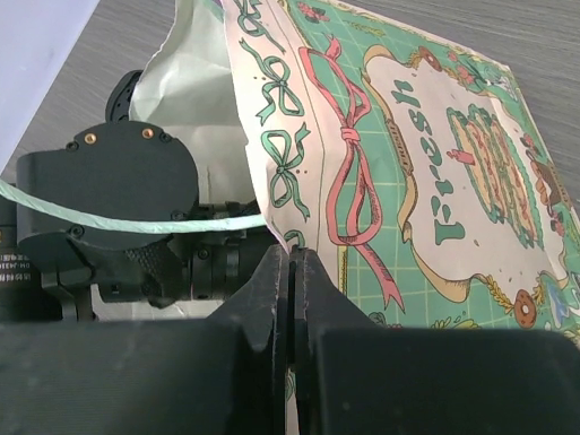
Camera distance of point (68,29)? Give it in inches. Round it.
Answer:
27 inches
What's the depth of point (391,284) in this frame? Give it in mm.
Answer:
166 millimetres
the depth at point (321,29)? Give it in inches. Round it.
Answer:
8 inches
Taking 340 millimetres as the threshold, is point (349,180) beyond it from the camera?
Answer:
Nope
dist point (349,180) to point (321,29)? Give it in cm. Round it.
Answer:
8 centimetres
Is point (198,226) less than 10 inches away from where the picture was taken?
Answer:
Yep
